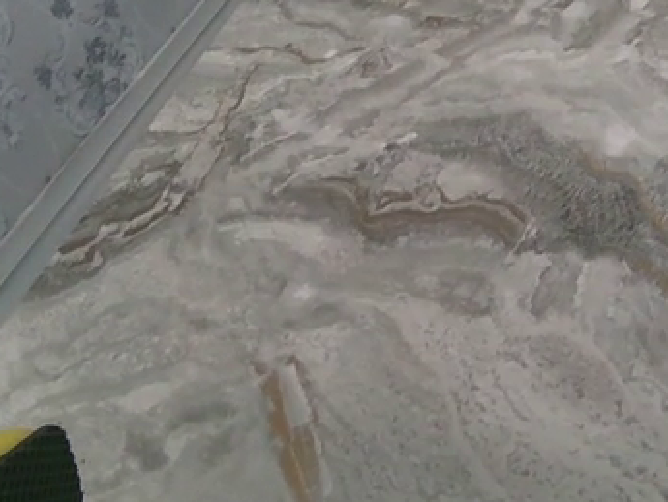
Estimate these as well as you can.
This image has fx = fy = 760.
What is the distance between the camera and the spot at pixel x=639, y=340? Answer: Around 0.200 m
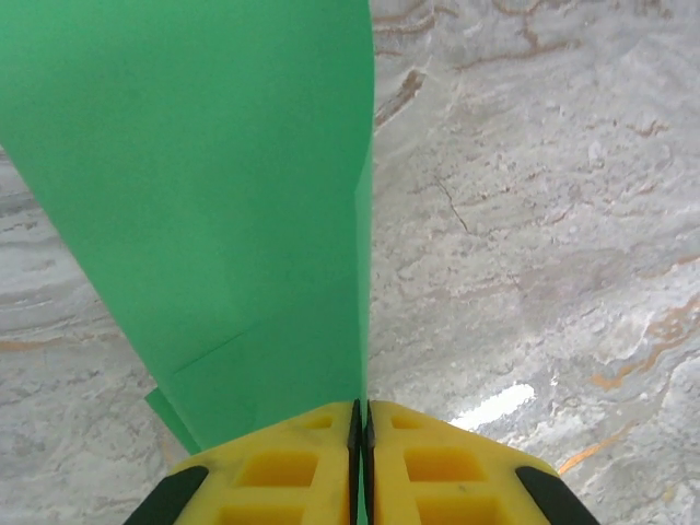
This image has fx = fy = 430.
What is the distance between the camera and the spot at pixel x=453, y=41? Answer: Around 0.144 m
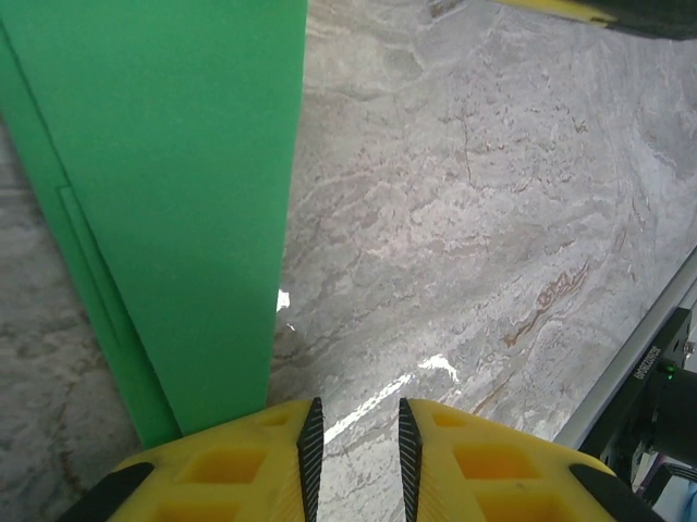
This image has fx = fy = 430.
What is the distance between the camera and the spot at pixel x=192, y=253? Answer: Around 0.072 m
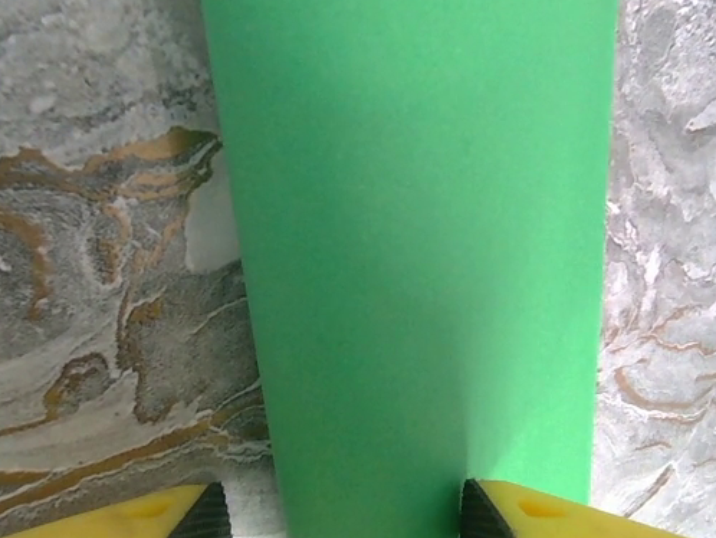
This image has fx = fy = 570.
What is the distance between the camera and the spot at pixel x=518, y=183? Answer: Around 0.102 m
